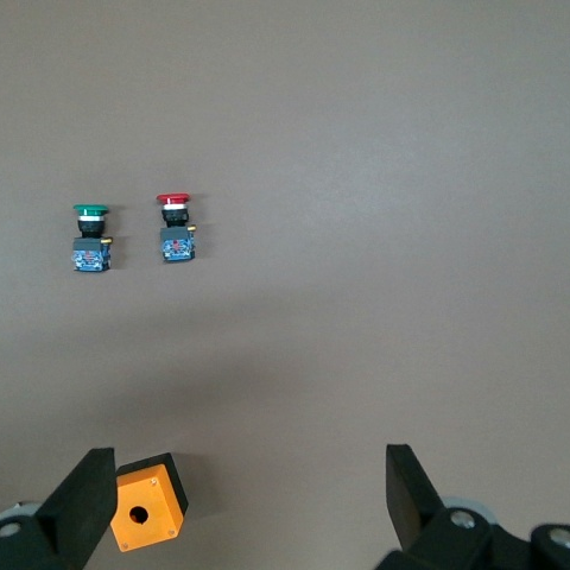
Q: Horizontal and vertical move so the jaws point at the orange box at [153, 504] (centimetres)? Digits only. Use signs: + is right and up.
A: (-13.4, -23.3)
Q: Determine the axial distance between the fingertips and the orange box at [153, 504]. (in centimetres) Digits only.
A: 34.2
